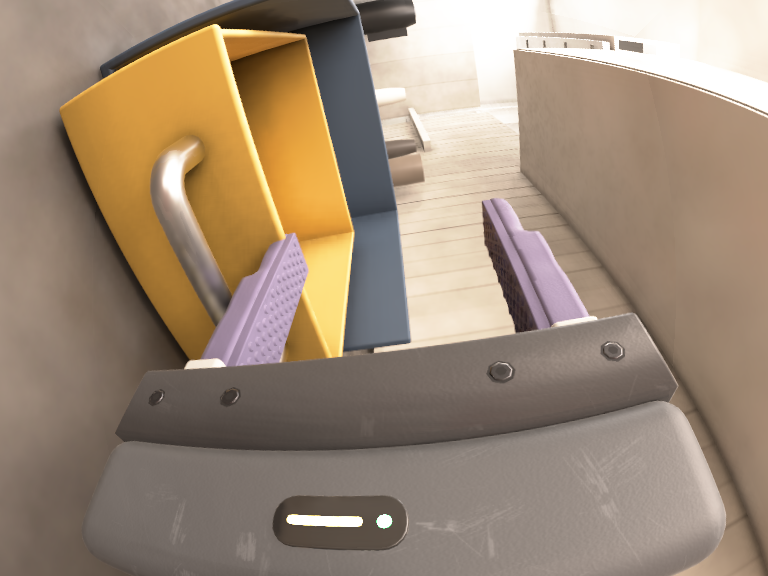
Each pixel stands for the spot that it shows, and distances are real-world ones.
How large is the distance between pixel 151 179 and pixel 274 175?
0.218 metres

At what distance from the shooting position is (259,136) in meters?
0.284

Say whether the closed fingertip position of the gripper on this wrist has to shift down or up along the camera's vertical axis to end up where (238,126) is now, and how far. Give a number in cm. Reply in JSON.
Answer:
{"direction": "up", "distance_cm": 3.6}

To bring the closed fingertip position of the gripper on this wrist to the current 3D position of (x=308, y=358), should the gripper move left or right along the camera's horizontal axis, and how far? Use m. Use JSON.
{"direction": "left", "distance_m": 0.042}

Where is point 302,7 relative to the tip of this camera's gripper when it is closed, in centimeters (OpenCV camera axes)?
(-4.9, -13.8, 1.5)

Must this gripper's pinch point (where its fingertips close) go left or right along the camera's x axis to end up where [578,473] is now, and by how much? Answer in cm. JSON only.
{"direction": "right", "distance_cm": 2.3}

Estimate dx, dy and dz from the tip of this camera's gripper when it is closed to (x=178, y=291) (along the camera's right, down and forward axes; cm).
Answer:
(-10.1, 2.3, 0.9)

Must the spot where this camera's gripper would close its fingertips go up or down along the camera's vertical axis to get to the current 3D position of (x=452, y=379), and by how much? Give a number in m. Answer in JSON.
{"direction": "down", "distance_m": 0.036}

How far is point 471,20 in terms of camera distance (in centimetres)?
249.0

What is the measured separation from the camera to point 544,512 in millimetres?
38

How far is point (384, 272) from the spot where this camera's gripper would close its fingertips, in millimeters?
157

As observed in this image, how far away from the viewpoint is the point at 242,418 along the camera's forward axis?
2.41 inches

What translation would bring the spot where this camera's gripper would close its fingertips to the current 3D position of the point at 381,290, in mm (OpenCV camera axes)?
(-4, 23, 138)

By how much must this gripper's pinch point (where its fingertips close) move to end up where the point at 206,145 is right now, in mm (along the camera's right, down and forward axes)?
(-68, -31, -31)

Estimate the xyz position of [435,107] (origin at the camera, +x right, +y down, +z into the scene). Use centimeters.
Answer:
(39.8, -139.5, 262.6)

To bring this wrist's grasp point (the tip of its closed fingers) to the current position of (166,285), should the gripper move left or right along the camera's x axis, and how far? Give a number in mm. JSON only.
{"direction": "left", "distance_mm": 107}

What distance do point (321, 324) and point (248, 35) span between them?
180mm

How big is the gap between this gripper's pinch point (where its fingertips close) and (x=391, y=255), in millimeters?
176

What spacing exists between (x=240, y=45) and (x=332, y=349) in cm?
18.2

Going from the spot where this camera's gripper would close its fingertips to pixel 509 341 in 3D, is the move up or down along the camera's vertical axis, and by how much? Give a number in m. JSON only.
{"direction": "down", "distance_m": 0.031}
